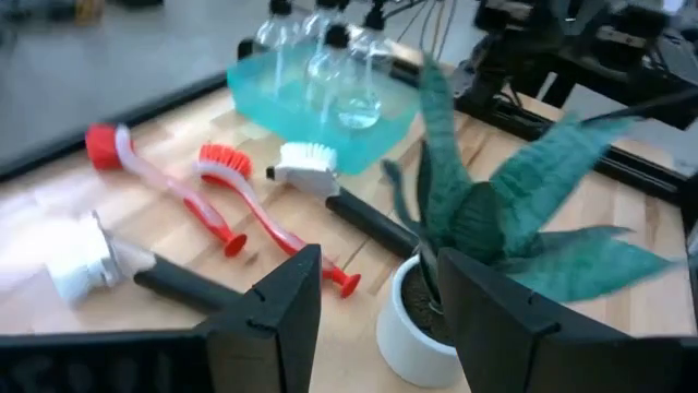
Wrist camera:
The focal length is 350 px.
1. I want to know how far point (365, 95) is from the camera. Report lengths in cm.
51.6 cm
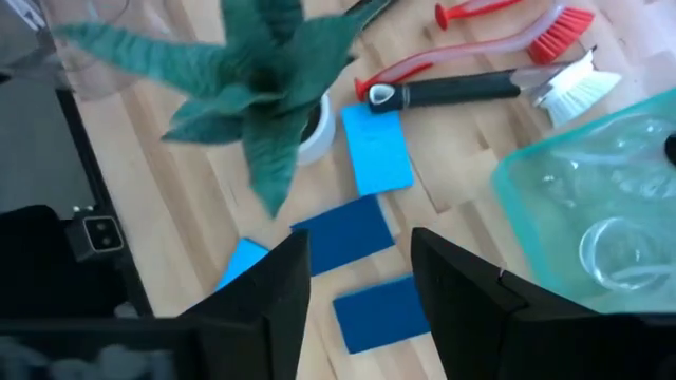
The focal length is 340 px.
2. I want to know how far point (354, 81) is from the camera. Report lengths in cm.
38.8 cm
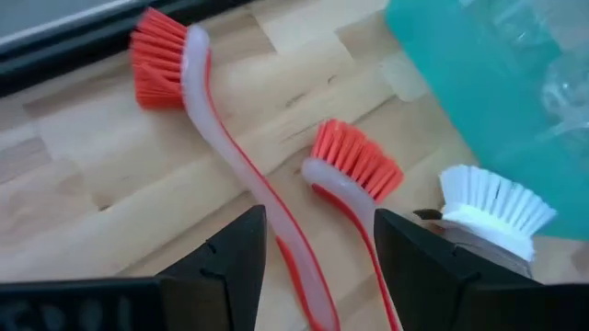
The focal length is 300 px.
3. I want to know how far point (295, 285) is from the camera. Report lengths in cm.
20.3 cm
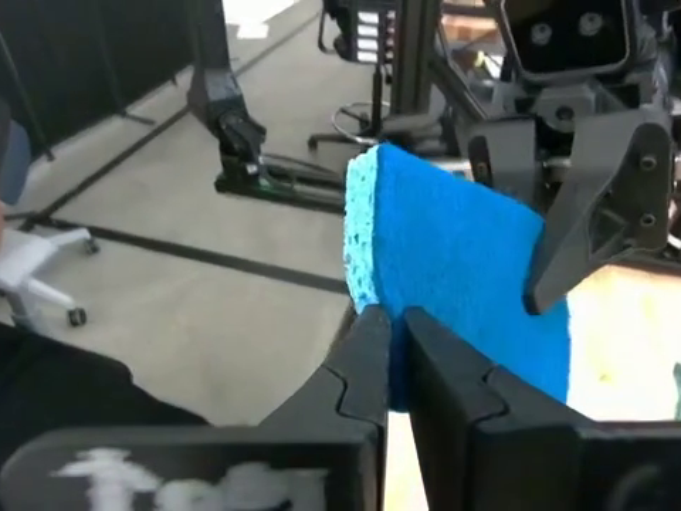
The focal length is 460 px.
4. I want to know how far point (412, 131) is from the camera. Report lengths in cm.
53.7 cm
